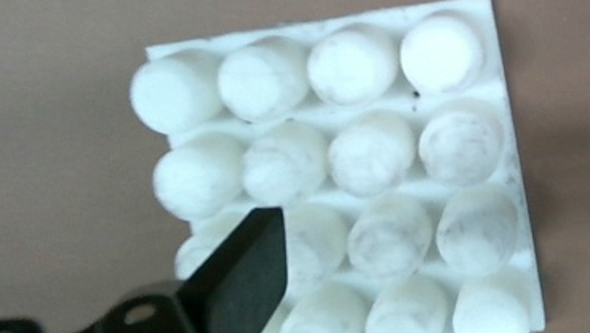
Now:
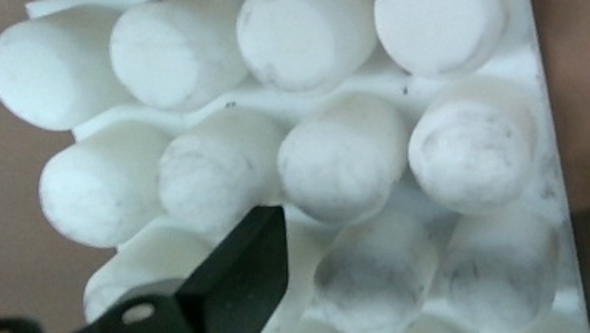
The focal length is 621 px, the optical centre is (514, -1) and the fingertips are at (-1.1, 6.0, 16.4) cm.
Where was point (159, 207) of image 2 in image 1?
[241, 188]
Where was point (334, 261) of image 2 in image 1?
[365, 225]
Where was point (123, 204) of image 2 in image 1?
[216, 186]
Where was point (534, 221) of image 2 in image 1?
[501, 197]
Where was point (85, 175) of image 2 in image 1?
[190, 165]
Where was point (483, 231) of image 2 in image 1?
[467, 200]
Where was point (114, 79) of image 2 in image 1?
[218, 99]
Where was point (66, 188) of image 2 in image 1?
[175, 175]
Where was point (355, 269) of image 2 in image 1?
[379, 230]
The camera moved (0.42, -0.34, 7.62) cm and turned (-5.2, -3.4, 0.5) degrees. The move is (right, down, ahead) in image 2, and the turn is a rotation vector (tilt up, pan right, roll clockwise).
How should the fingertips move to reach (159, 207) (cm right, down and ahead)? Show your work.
In image 1: (241, 188)
Lens distortion: small
Without the rotation = (241, 188) rotated by (5.2, 3.4, -0.5) degrees = (291, 126)
Shift in x = 291 - 159 = 132 px
Pixels from centre = 291 - 514 = -223 px
Depth = (focal length * move right - pixels from centre * move ahead) / shift = (621 * 0.42 - (-223) * 7.62) / 132 = (260.82 - (-1699.26)) / 132 = 1960.08 / 132 = 14.8 cm
Right of the camera = (x - centre x) * depth / focal length = (159 - 514) * 14.8 / 621 = -8.5 cm
Down from the camera = (y - centre y) * depth / focal length = (207 - (-1)) * 14.8 / 621 = 5.0 cm
From the fingertips = (right, down, depth) - fingertips = (-8.5, 5.0, 14.8) - (-1.1, 6.0, 16.4) = (-7.4, -1.0, -1.6) cm
Is that point where the fingertips would close? no
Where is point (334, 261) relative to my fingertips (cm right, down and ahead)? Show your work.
In image 1: (365, 225)
Lens distortion: small
Without the rotation = (365, 225) rotated by (5.2, 3.4, -0.5) degrees = (409, 162)
Shift in y = 162 - 261 = -99 px
Pixels from centre = 162 - (-1) = 163 px
Depth = (focal length * move down - pixels from centre * move ahead) / shift = (621 * (-0.34) - 163 * 7.62) / (-99) = (-211.14 - 1242.06) / (-99) = -1453.2 / (-99) = 14.7 cm
Right of the camera = (x - centre x) * depth / focal length = (334 - 514) * 14.7 / 621 = -4.3 cm
Down from the camera = (y - centre y) * depth / focal length = (261 - (-1)) * 14.7 / 621 = 6.2 cm
From the fingertips = (right, down, depth) - fingertips = (-4.3, 6.2, 14.7) - (-1.1, 6.0, 16.4) = (-3.2, 0.2, -1.7) cm
Is that point where the fingertips would close? maybe
